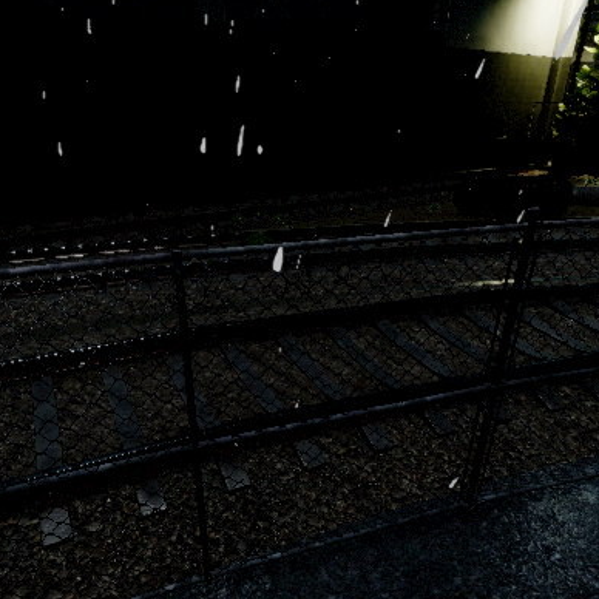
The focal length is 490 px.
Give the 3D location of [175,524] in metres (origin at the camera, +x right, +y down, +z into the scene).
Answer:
(-0.88, 1.60, 3.27)

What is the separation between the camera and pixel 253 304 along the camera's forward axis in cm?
773

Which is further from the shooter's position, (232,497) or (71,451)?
(71,451)

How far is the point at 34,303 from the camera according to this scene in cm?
726

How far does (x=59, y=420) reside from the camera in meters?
4.38

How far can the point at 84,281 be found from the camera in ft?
25.6

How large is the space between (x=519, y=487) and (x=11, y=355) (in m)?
5.54

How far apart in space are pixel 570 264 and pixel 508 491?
733cm

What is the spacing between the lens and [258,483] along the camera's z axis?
12.0 ft

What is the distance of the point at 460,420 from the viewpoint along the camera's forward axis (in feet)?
14.9

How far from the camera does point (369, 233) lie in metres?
11.8

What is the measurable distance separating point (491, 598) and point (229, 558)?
1676 millimetres

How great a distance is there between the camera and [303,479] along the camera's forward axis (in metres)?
3.75

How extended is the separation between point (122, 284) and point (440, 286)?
535 cm

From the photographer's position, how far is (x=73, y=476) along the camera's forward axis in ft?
7.50

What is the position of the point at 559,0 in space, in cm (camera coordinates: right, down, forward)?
(1234, -1393, 2630)

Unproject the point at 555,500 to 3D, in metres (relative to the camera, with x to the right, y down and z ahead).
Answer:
(1.97, 1.58, 3.72)

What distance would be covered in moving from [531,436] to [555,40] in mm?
28456

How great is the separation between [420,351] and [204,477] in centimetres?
317
